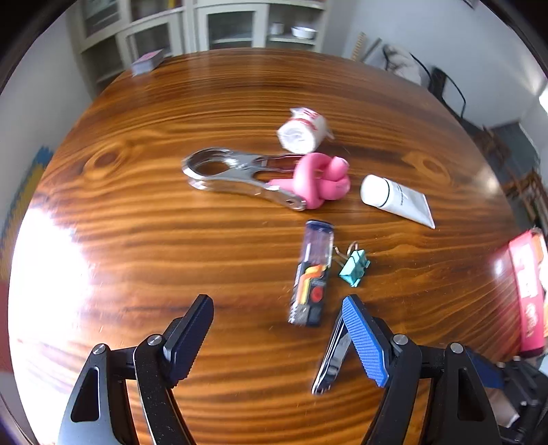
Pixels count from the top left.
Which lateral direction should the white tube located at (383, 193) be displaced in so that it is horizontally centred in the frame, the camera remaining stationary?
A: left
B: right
A
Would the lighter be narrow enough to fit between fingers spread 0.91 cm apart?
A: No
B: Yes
A
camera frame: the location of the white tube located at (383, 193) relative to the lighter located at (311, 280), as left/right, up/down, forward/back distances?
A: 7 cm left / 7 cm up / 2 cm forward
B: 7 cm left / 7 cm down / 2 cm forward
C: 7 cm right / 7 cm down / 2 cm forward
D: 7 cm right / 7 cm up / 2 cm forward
D
